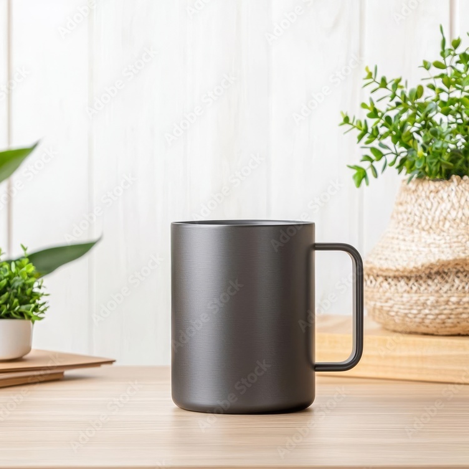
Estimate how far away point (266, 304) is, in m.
1.021
